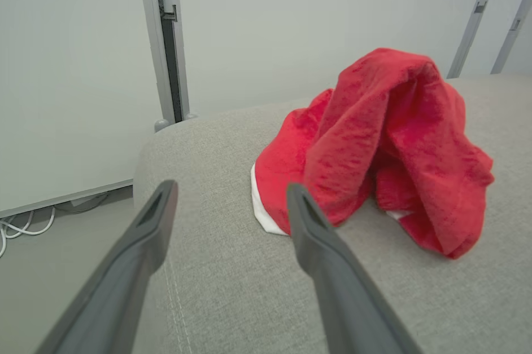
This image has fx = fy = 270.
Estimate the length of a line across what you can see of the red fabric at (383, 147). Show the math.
Actual size ≈ 18.7 cm
Opposite edges: (279, 132), (491, 164)
Apparent size = √((491 − 279)² + (164 − 132)²) = 214 px
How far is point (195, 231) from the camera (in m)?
0.257
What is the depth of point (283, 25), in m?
0.711
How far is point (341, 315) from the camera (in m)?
0.062
